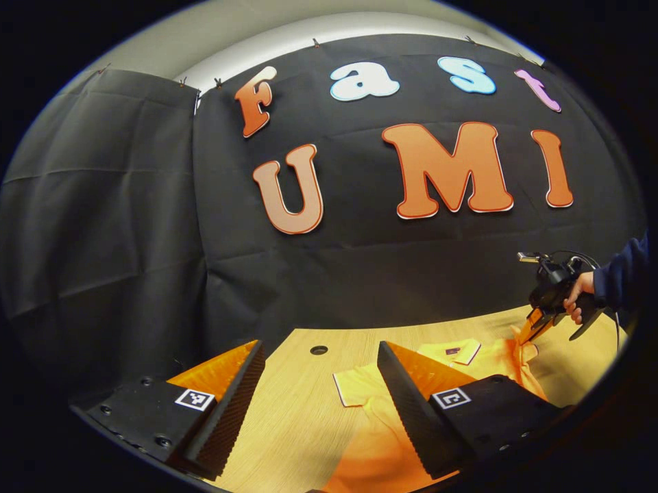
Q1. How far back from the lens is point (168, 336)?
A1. 575 mm

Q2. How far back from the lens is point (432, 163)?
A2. 551 mm

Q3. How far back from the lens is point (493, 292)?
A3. 574 mm

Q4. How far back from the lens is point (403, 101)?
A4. 548 mm

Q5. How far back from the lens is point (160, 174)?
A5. 672 mm

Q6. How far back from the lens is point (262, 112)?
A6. 752 mm

